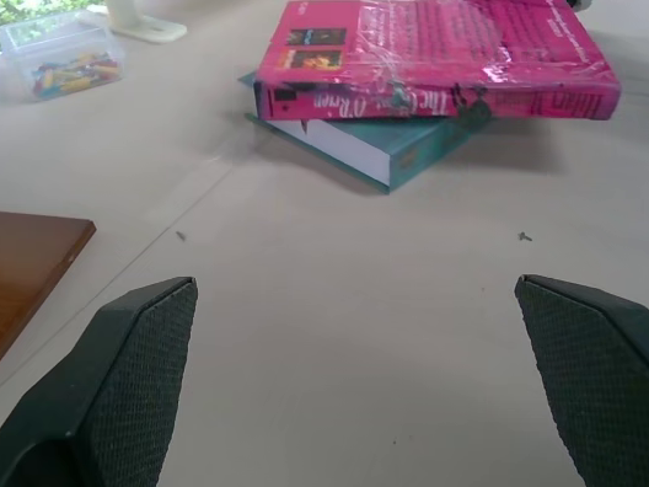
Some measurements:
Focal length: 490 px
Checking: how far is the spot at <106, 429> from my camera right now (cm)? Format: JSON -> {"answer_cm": 6.0}
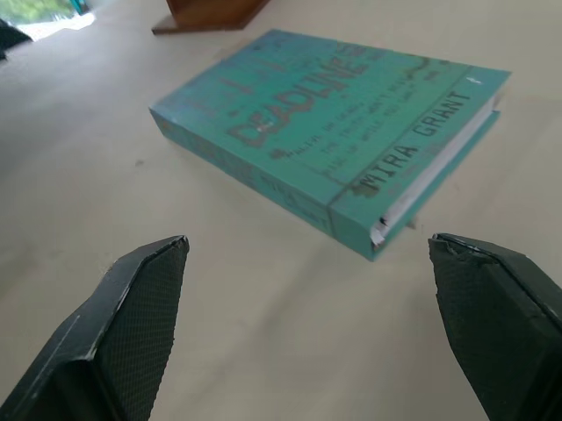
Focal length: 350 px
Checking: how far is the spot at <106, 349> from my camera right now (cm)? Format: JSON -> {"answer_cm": 5.7}
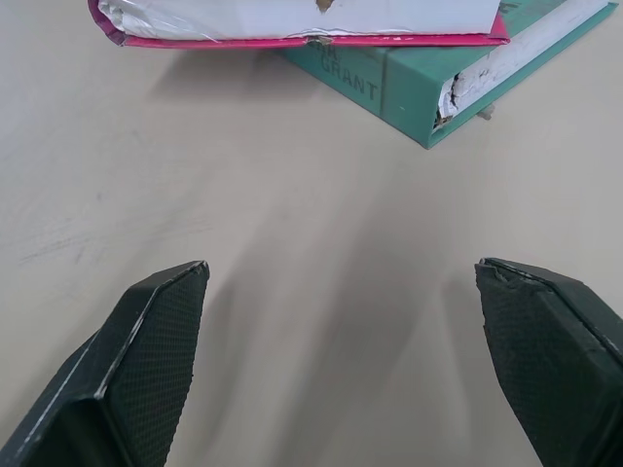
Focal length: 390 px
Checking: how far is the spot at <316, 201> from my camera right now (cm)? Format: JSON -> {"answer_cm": 14.5}
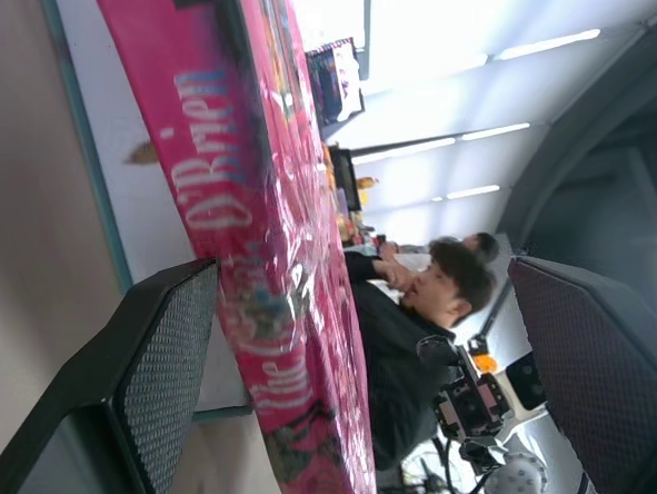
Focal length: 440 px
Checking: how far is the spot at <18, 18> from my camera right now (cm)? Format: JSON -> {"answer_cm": 11.1}
